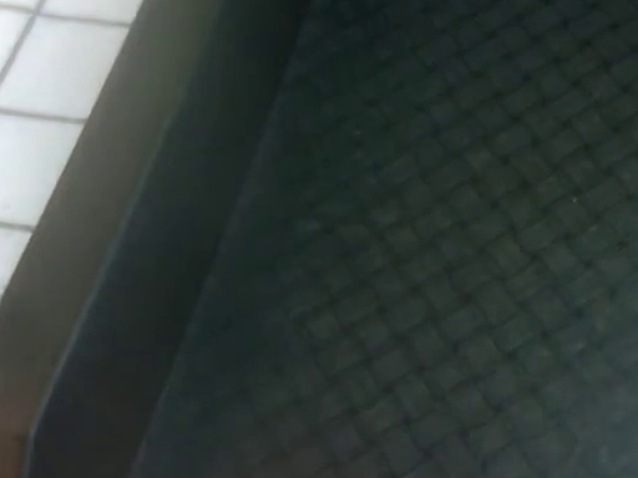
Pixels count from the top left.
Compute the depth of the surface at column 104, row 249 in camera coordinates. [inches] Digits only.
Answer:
12.4
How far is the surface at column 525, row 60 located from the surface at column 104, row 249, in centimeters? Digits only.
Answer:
13.6
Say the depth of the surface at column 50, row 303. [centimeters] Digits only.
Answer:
31.0
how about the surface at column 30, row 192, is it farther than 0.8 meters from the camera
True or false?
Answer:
False
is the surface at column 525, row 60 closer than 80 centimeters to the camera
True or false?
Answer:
True
